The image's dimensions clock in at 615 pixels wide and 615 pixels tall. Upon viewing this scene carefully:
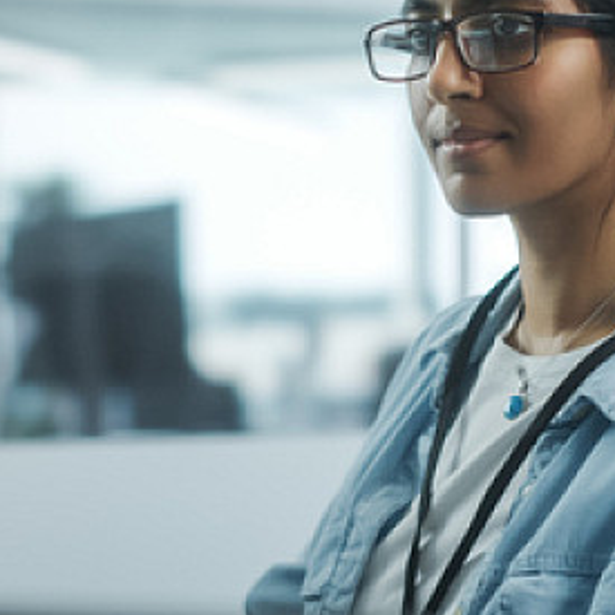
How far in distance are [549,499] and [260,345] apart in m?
2.12

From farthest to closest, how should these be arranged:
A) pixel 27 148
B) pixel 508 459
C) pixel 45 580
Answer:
pixel 27 148 → pixel 45 580 → pixel 508 459

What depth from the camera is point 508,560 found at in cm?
119

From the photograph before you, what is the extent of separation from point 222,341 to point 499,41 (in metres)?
1.94

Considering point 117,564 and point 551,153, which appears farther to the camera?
point 117,564

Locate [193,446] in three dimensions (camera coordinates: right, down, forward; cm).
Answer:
(-18, 22, 253)

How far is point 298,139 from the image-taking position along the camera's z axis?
3.21 meters

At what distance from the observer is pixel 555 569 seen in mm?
1142

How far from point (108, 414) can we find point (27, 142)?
0.55m

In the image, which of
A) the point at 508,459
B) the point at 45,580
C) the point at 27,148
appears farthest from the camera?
the point at 27,148

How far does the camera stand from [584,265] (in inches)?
53.0

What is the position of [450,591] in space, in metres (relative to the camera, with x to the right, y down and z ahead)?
(0.11, 0.23, 1.26)

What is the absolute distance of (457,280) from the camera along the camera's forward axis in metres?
2.69

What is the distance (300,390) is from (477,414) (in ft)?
6.82

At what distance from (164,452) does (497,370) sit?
3.81ft

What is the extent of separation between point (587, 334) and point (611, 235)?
3.3 inches

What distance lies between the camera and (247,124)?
3.16 meters

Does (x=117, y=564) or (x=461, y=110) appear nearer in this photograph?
(x=461, y=110)

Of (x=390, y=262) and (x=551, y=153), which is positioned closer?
(x=551, y=153)

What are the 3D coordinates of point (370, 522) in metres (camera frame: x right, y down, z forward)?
(0.06, 0.19, 1.42)

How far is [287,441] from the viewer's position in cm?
259

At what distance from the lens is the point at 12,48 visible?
10.2ft

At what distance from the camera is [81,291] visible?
2.94m
